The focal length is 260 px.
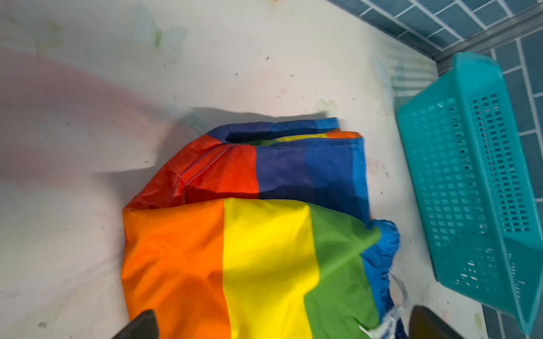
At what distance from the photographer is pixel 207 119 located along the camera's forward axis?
220mm

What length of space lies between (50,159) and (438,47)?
0.676m

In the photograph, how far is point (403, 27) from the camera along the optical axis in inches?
18.32

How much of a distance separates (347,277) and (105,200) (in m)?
0.185

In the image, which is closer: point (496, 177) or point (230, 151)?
point (230, 151)

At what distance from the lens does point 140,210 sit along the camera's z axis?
0.522ft

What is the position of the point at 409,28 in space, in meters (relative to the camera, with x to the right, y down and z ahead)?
(0.261, -0.248, 0.470)

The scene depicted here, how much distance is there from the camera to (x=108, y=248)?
0.168 meters

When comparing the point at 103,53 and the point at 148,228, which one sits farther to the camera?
the point at 103,53

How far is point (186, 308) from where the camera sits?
0.157 meters

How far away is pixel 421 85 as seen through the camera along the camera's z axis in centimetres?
50.4

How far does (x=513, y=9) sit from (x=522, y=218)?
0.363m

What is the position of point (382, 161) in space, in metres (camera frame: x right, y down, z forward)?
(0.165, -0.010, 0.375)

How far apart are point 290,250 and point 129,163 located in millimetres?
127

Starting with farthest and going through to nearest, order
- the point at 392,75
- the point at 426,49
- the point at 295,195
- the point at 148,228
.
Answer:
the point at 426,49 > the point at 392,75 > the point at 295,195 > the point at 148,228

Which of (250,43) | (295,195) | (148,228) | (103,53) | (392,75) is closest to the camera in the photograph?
(148,228)

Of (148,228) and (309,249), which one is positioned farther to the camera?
(309,249)

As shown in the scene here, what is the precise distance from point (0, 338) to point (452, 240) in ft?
1.537

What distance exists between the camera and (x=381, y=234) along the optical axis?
0.756ft

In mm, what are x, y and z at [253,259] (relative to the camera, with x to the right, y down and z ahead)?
(-12, 57, 176)

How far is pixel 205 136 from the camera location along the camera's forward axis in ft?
0.625

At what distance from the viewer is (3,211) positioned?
14.5cm
